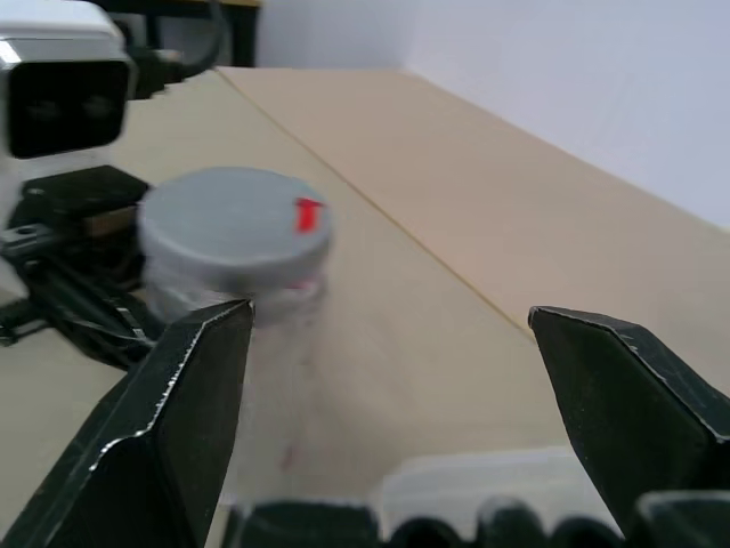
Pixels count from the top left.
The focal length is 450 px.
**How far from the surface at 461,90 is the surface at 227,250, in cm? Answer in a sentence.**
Measured point to point, the surface at 227,250 and the surface at 461,90 are 76.1 cm apart.

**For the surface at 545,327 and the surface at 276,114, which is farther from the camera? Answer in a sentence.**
Between the surface at 545,327 and the surface at 276,114, the greater distance from the camera belongs to the surface at 276,114.

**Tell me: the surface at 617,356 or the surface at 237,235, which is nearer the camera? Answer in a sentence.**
From the camera's viewpoint, the closer of the surface at 617,356 and the surface at 237,235 is the surface at 617,356.

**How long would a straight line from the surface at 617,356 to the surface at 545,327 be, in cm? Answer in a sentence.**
distance from the surface at 617,356 to the surface at 545,327 is roughly 2.4 cm

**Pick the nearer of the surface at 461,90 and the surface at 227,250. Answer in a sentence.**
Of the surface at 461,90 and the surface at 227,250, the lower depth value goes to the surface at 227,250.

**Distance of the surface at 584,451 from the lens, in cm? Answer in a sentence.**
The camera is separated from the surface at 584,451 by 8.1 cm.

